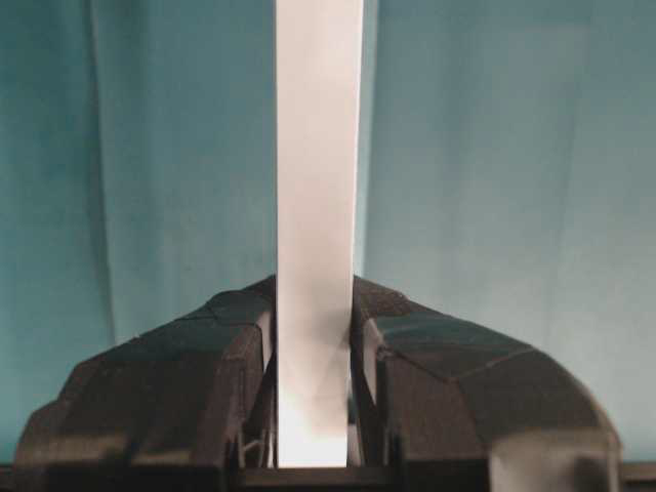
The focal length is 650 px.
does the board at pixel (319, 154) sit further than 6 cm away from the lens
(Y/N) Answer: Y.
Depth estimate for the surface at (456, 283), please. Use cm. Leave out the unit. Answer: 49.6
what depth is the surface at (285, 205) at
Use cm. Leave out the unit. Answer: 12.3
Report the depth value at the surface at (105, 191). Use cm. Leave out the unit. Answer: 48.0
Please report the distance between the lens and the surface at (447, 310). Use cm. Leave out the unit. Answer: 50.1
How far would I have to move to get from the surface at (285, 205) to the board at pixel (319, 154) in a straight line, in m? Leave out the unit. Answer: 0.012
